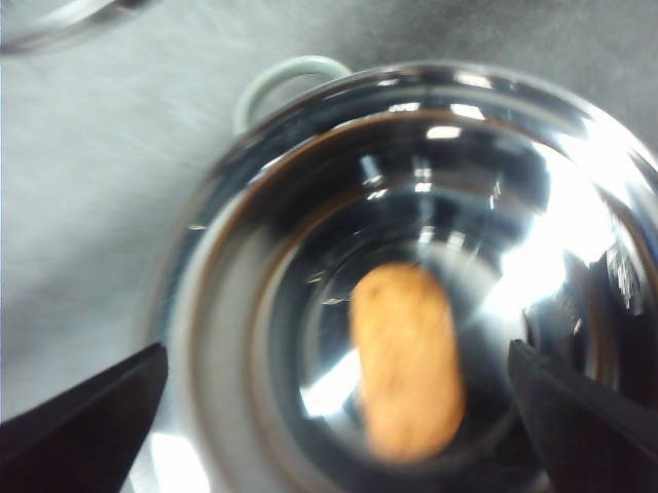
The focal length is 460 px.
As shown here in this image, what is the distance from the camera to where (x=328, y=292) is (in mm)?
287

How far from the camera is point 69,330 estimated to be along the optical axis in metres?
0.351

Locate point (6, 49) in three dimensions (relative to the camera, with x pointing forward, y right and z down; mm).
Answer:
(455, -325, -192)

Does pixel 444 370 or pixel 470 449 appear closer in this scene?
pixel 444 370

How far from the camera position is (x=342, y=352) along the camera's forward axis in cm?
27.5

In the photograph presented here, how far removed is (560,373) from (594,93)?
29.9 centimetres

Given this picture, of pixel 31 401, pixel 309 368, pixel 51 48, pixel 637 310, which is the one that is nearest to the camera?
pixel 637 310

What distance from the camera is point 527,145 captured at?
20.4 centimetres

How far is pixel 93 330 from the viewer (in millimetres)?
347

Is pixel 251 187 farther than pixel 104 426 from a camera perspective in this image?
Yes

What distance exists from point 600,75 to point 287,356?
11.37 inches

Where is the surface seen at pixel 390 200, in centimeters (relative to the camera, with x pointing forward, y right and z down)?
(26.2, 2.9, -2.5)

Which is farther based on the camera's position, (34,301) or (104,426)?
(34,301)

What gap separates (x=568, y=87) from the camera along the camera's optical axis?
33.1cm

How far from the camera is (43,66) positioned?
1.433 feet

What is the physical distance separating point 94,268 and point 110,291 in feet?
0.083

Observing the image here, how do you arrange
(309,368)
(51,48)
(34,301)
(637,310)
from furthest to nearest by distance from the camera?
(51,48), (34,301), (309,368), (637,310)

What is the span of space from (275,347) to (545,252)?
155mm

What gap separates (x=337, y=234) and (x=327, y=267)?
23 mm

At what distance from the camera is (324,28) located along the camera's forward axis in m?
0.388

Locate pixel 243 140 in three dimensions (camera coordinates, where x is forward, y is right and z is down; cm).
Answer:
(22.2, -4.5, -5.0)

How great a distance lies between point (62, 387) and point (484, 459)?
0.958 ft

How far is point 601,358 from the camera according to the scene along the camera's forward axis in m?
0.213
